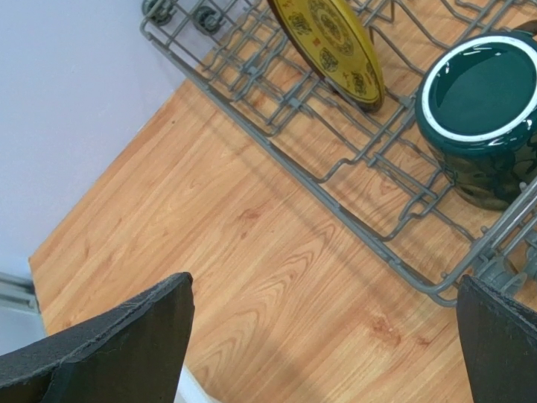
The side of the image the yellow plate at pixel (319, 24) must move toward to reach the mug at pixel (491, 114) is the right.
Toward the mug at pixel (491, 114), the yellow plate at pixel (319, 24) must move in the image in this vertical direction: down.
